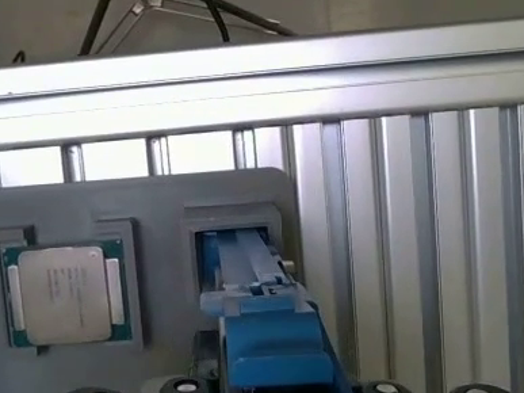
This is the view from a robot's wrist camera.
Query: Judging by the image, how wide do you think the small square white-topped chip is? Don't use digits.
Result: four centimetres
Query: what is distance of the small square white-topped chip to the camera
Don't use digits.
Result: twenty-three centimetres
